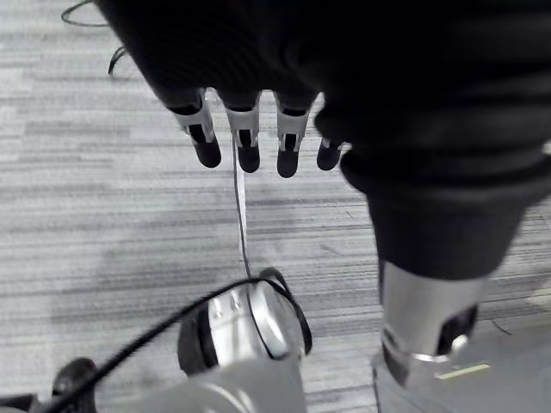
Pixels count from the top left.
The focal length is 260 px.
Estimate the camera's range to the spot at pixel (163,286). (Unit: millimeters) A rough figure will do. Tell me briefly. Roughly 535 millimeters.
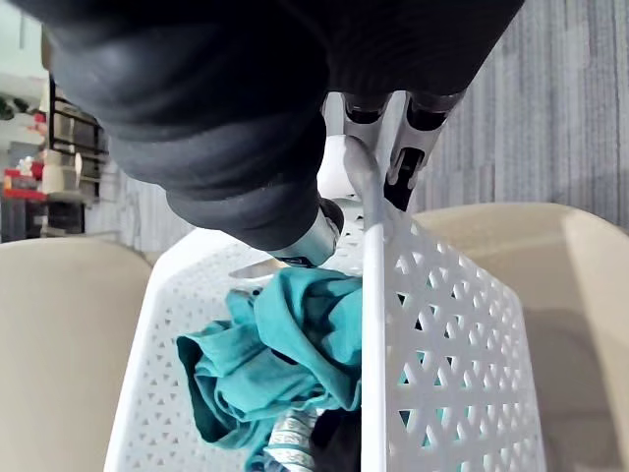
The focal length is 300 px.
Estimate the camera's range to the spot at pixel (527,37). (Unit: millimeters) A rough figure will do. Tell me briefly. Roughly 560 millimeters.
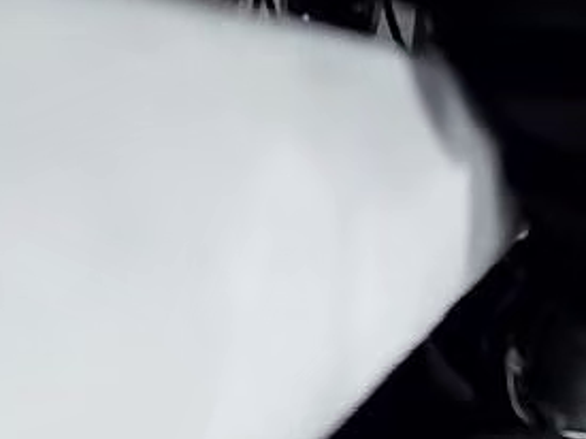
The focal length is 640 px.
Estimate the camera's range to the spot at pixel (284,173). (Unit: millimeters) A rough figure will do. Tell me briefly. Roughly 87 millimeters.
